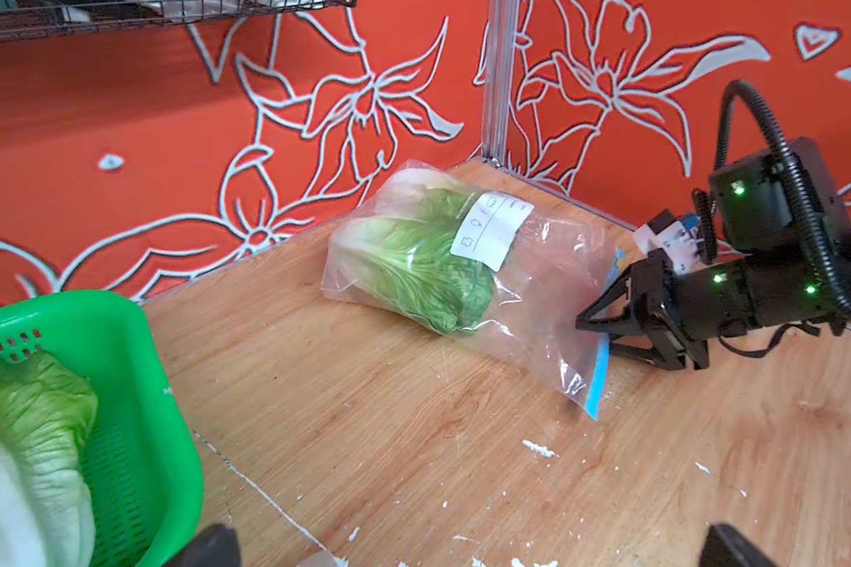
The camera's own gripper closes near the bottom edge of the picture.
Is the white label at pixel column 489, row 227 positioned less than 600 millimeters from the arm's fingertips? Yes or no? yes
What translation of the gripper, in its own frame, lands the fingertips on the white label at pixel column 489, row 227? 13 millimeters right, then 65 millimeters down, then 374 millimeters forward
